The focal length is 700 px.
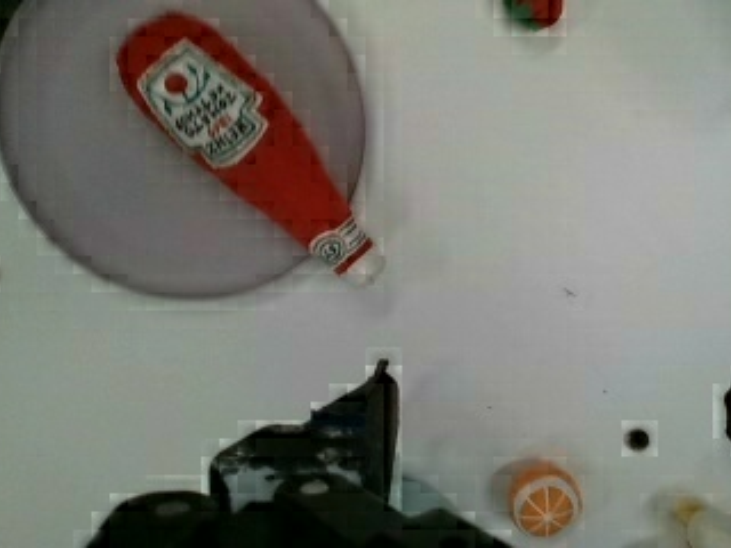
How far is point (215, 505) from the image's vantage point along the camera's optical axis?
100 millimetres

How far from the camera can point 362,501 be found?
9.9 cm

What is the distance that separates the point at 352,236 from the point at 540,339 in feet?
0.496

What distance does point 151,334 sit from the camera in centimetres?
49.7

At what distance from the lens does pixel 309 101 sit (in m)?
0.459

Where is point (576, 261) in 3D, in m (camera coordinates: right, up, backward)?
(0.148, 0.009, -0.481)

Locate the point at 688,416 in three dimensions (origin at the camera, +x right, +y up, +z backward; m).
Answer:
(0.222, -0.098, -0.468)

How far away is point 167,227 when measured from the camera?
47.2cm

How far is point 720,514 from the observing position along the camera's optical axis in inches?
17.85

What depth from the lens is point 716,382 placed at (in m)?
0.468

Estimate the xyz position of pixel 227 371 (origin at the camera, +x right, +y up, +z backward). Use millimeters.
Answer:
(-94, -66, -491)

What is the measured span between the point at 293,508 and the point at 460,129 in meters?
0.424

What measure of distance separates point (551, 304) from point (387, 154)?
0.513 feet

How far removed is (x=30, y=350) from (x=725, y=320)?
1.579 feet

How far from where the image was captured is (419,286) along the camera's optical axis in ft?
1.606

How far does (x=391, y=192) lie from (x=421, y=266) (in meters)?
0.055

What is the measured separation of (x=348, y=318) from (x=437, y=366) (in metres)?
0.070

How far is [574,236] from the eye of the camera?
1.586 ft
